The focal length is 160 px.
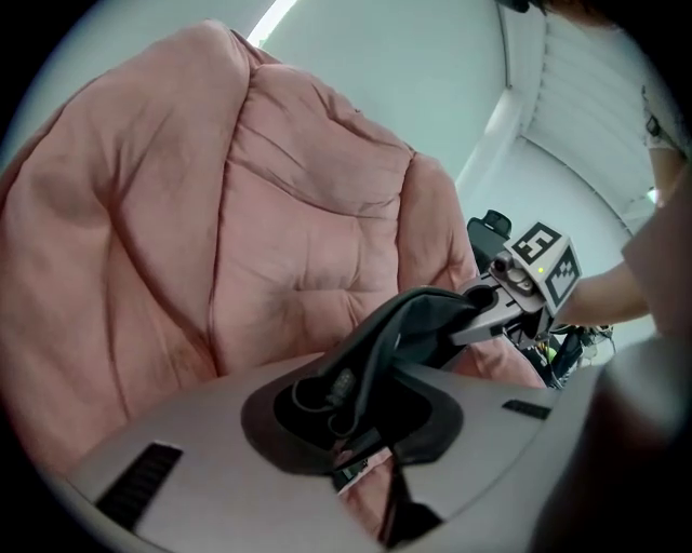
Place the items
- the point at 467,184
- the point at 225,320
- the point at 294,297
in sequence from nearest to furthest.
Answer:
the point at 225,320
the point at 294,297
the point at 467,184

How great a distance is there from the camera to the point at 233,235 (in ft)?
0.53

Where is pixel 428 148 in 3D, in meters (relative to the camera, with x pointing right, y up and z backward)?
(0.458, 0.719, -0.719)

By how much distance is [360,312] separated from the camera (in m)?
0.31

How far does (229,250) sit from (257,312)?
81 millimetres

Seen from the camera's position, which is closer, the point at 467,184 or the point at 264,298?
the point at 264,298

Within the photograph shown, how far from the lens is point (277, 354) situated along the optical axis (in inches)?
7.69

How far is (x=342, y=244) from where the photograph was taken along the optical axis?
0.28 metres

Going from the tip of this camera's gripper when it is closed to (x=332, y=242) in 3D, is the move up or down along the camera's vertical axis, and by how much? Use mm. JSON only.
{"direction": "up", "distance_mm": 111}

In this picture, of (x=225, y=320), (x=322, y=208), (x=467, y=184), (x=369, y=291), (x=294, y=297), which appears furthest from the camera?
(x=467, y=184)

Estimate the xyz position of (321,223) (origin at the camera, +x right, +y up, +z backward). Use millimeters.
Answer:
(-42, 87, -257)

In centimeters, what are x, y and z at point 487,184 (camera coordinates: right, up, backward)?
(131.9, 87.0, -112.9)

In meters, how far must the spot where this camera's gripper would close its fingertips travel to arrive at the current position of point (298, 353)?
0.15

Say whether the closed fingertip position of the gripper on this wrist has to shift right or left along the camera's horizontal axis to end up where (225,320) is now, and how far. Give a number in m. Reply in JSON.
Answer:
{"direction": "left", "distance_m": 0.142}

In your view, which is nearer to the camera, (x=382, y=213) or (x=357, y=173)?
(x=357, y=173)

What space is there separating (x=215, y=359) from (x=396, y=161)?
442mm

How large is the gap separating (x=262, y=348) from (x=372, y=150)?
1.168ft

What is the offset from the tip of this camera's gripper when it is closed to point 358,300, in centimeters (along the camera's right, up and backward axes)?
(1.4, 0.6, -20.1)

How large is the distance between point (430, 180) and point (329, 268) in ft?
1.08

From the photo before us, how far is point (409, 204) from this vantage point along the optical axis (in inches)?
13.70

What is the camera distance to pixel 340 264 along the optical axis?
28.4cm

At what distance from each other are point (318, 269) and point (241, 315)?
0.13 meters

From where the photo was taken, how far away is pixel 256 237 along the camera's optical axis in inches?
7.08

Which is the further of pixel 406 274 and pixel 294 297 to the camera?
pixel 406 274

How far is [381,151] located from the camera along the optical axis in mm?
258

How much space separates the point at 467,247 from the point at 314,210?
346mm

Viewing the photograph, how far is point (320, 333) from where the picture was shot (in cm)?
25.6
